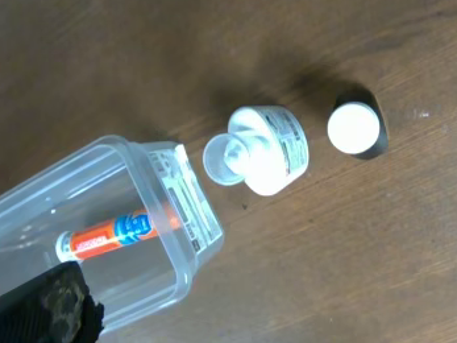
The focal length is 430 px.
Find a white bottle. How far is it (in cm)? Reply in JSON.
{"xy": [257, 156], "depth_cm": 27.2}
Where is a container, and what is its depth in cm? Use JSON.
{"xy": [80, 198], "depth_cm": 43.9}
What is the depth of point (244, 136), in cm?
27.4
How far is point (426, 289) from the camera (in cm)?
35.7
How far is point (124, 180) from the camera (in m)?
0.424
